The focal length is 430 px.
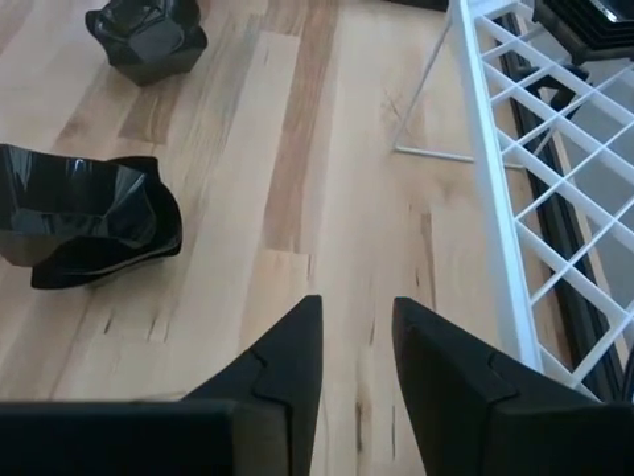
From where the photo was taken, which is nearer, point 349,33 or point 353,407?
point 353,407

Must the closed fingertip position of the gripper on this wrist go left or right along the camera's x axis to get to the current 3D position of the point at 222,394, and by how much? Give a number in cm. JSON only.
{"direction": "left", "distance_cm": 2.4}

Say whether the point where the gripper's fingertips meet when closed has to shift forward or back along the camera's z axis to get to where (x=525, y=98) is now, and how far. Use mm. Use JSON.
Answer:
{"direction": "forward", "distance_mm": 106}

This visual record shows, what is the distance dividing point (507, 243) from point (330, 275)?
0.549 feet

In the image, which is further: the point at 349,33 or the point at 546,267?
the point at 349,33

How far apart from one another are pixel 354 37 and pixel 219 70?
163mm

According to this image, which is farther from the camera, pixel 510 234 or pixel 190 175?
pixel 190 175

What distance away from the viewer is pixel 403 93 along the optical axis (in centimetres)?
43.5

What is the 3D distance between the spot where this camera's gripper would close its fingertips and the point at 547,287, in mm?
82

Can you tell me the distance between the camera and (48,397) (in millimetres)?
242

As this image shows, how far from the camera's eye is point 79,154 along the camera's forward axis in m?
0.339

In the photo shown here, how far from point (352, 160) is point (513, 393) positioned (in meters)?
0.326

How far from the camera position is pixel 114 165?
286 millimetres

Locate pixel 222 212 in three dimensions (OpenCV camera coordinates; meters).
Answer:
(-0.072, -0.020, 0.327)

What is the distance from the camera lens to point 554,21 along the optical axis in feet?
0.761

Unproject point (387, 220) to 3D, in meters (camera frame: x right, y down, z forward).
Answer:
(0.056, -0.014, 0.342)

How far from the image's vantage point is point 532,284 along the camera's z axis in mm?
325

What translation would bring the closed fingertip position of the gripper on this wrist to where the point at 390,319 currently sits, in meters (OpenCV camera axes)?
(0.040, 0.037, 0.186)

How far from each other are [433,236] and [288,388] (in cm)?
29.5

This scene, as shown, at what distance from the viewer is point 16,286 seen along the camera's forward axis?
0.274 metres

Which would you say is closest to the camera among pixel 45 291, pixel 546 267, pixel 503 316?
pixel 503 316

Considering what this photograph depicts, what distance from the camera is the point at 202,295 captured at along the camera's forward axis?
0.944ft

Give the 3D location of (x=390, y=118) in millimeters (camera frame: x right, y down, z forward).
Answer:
(70, -115, 411)

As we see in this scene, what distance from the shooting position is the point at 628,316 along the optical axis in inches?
5.70

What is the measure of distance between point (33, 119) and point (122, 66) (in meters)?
0.084

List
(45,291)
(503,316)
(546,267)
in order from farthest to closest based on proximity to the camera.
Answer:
(546,267)
(45,291)
(503,316)

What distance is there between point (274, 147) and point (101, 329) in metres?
0.197
